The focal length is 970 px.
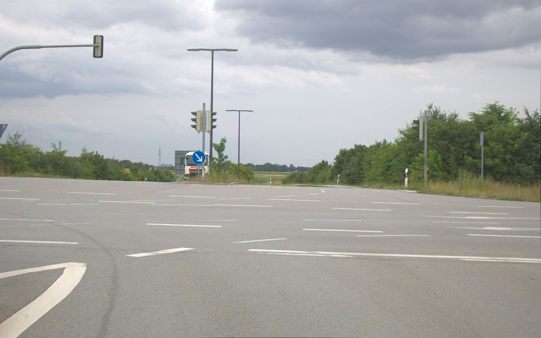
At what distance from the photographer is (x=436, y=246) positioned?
15.7 metres

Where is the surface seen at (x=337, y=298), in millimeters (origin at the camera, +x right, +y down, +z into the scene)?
(728, 1384, 10149)

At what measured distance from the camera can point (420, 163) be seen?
54.1 metres

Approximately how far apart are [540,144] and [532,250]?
33.2 meters

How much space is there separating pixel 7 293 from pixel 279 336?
3205 millimetres

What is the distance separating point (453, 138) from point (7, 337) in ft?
142

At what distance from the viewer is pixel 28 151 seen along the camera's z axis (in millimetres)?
57811

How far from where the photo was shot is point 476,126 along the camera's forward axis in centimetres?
4928

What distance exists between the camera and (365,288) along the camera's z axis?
426 inches

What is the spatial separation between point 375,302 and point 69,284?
3260mm

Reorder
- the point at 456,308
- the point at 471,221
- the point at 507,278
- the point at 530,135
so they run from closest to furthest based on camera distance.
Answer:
the point at 456,308 → the point at 507,278 → the point at 471,221 → the point at 530,135

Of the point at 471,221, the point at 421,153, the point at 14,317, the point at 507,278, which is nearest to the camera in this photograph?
the point at 14,317

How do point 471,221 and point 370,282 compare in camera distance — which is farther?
point 471,221

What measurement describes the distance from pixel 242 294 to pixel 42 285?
214cm

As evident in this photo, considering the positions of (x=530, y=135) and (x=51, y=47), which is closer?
(x=51, y=47)

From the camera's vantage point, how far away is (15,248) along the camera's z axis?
44.6ft

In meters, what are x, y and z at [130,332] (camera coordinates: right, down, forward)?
(-1.14, 1.37, 7.99)

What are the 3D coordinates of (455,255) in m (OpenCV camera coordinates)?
(2.77, 1.32, 14.30)

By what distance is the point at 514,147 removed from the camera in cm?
4774

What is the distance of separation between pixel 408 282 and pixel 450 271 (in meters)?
1.21

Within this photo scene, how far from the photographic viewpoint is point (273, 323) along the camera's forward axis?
8473 mm

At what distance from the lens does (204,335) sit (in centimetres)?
788

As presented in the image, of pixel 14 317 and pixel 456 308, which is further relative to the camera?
pixel 456 308
